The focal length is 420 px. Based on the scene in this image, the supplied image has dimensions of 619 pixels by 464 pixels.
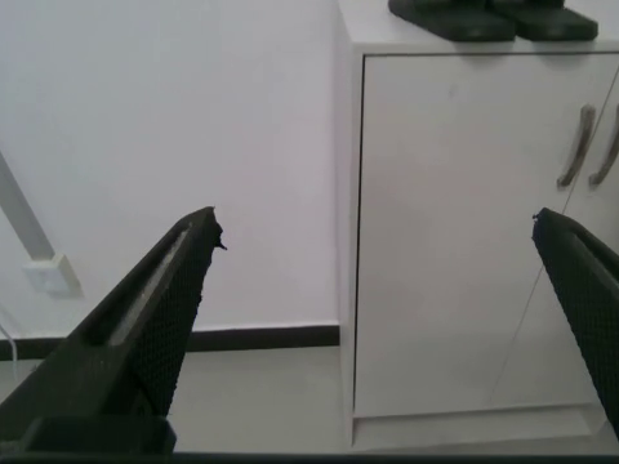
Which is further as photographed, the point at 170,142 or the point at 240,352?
the point at 240,352

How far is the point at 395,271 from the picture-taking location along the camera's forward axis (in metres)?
0.380

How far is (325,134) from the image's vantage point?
513 mm

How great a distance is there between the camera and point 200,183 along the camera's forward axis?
1.804ft

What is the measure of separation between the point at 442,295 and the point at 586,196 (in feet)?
0.509

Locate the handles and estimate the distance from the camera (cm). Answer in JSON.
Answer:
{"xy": [579, 145], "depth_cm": 30.2}

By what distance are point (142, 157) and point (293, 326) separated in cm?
34.6

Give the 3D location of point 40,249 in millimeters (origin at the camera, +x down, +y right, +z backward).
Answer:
(24, -363, -596)

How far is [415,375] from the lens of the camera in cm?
49.6

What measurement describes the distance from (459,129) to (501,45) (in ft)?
0.197

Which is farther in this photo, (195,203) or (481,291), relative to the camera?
(195,203)

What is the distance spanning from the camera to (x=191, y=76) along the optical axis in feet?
1.569

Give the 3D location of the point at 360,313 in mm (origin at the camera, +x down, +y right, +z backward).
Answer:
(81, 51, -415)

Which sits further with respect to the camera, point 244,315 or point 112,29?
point 244,315

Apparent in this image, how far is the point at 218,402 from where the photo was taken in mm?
664

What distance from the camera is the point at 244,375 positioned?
0.691 metres

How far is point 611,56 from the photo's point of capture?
272mm

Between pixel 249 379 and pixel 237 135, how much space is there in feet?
1.292
